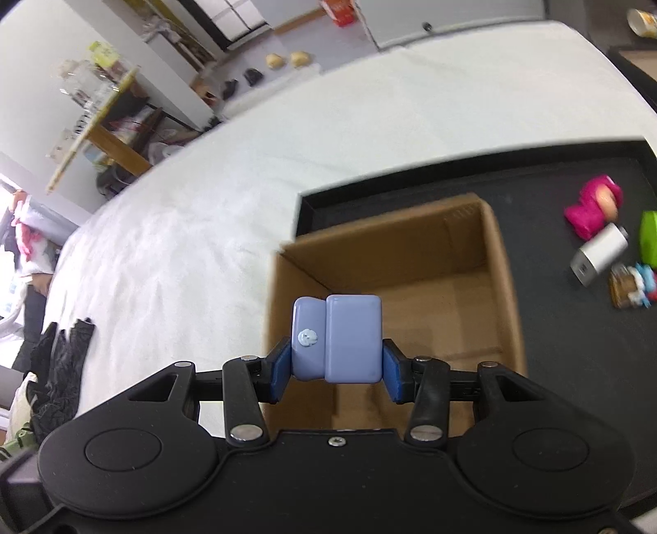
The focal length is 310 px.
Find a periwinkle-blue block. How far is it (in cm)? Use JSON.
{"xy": [337, 338], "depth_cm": 11.9}
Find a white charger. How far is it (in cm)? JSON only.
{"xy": [599, 258], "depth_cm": 15.9}
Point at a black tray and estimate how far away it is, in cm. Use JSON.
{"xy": [575, 328], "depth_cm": 17.7}
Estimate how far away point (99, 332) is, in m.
0.482
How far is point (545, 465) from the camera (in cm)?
3.9
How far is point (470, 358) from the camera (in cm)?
19.7
